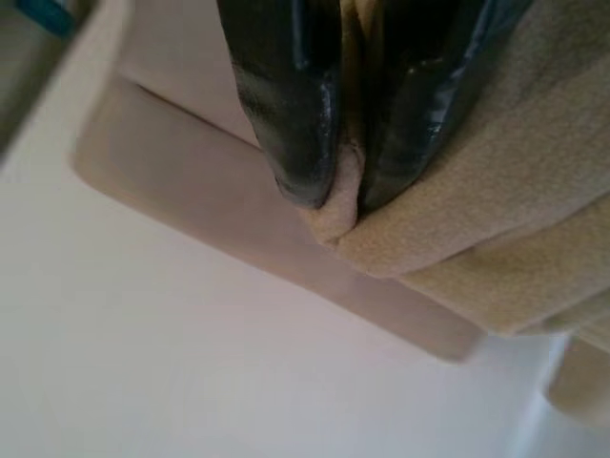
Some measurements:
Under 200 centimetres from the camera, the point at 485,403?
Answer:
yes
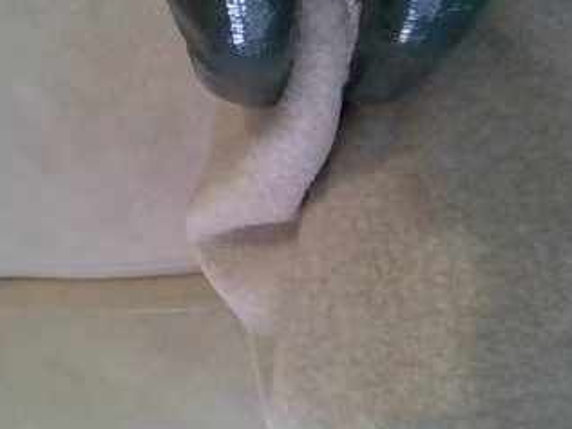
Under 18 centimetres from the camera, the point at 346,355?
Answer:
yes
